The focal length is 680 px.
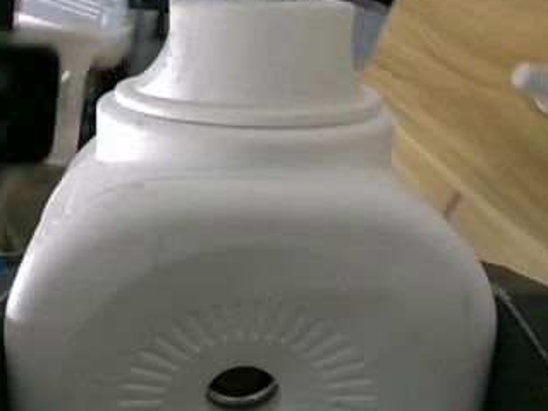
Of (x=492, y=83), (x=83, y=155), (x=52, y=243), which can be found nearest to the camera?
(x=52, y=243)

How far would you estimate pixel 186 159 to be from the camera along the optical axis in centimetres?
7.4

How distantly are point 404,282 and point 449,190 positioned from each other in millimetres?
492

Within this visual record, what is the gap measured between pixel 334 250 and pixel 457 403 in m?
0.025

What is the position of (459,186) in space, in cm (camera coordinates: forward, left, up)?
(54.1, -13.9, 1.3)

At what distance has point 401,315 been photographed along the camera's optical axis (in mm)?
76

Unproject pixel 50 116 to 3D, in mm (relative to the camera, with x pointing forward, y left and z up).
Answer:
(208, 72, 28)

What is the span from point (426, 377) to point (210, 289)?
27 mm

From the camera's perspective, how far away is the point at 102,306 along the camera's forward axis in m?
0.070

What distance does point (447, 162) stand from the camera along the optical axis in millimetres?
563

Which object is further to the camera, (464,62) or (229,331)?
(464,62)

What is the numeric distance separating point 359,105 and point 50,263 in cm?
3.9

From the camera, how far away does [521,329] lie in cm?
7.9

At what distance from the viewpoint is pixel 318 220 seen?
0.072 m

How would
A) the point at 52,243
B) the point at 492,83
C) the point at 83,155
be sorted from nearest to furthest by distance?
the point at 52,243, the point at 83,155, the point at 492,83

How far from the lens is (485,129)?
0.528 meters

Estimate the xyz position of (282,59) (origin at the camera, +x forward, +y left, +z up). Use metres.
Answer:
(0.074, -0.001, 0.016)

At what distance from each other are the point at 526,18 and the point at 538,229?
6.55 inches

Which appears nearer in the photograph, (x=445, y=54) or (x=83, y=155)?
(x=83, y=155)

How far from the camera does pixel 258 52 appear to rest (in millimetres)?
74

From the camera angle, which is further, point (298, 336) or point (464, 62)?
point (464, 62)

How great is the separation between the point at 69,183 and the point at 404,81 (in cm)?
61.2

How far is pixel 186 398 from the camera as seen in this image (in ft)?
0.255
